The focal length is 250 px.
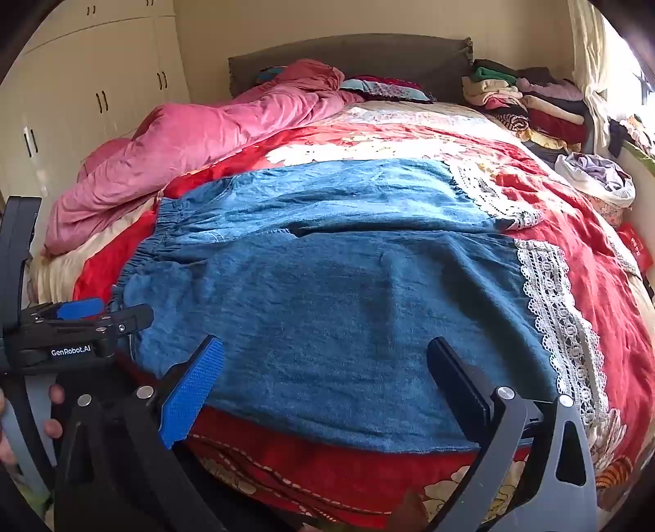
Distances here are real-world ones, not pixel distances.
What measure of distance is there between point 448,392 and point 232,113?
0.788 m

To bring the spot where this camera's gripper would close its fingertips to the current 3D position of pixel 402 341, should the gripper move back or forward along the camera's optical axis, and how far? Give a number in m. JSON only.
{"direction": "forward", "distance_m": 0.032}

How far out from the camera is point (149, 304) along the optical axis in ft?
0.672

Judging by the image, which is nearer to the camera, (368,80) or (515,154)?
(515,154)

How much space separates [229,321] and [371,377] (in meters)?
0.122

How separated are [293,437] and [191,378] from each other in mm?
100

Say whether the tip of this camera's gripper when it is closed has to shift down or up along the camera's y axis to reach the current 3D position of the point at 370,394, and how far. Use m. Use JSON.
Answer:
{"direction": "down", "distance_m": 0.041}

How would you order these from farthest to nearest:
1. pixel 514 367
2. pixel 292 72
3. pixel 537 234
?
pixel 292 72
pixel 537 234
pixel 514 367

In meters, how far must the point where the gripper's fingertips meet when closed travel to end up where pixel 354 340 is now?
0.045

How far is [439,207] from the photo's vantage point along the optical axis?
293 mm

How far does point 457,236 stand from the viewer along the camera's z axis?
0.220 metres

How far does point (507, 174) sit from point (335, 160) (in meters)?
0.293

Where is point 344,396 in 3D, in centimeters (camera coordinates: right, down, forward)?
(1.2, 7.9, 14.3)

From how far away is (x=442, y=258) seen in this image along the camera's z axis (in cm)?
20.3

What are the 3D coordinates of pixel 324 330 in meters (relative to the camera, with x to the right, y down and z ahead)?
(0.000, 0.044, 0.178)

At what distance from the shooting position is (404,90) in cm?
130.0

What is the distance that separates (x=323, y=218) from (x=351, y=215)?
3.0cm

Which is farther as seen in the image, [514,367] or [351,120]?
[351,120]

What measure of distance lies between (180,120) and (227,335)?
0.552 meters

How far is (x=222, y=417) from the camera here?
157mm

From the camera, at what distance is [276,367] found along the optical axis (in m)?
0.163

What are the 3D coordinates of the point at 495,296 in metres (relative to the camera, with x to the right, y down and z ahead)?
(0.134, 0.021, 0.164)

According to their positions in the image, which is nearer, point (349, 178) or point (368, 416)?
point (368, 416)

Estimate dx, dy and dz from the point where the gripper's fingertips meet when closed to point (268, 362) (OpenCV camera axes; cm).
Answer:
(-4.1, 2.9, 3.7)

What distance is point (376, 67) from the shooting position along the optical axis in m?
1.455

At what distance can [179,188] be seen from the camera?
0.408m

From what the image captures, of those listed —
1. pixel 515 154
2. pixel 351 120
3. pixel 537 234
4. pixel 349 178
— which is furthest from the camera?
pixel 351 120
